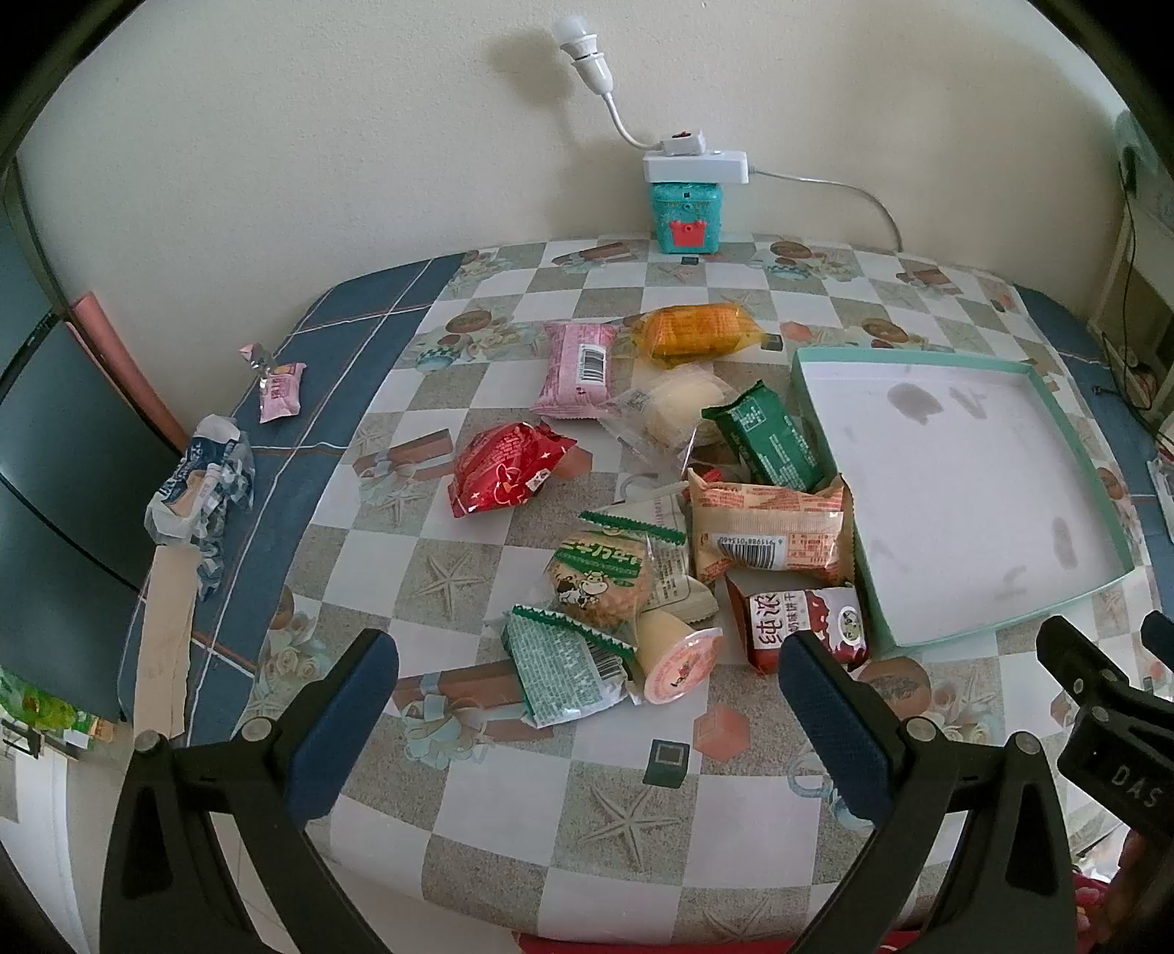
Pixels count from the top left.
If a scanner moves across this frame right to left, which of the red packet near column 507, row 467 or the crumpled wrapper gets scanned earlier?
A) the red packet B) the crumpled wrapper
A
Is it true that the crumpled wrapper is anywhere but the right half of the image?
A) no B) yes
B
With the photo rotated by two full turns, is the small pink candy near column 279, row 386 to the right or left of the pink jelly cup?
A) left B) right
A
Suppose a depth-based mist overlay is applied to the picture. Which of the pink jelly cup or the small pink candy near column 279, row 386 would be hidden more by the mist?
A) the pink jelly cup B) the small pink candy
B
If a horizontal line sweeps up the photo from its bottom edge, which would it touch first, the pink jelly cup or the crumpled wrapper?
A) the crumpled wrapper B) the pink jelly cup
B
If you index the photo as a matrix with rows counted from the top, does the pink jelly cup sit in a later row than the red packet near column 507, row 467?
A) no B) yes
B
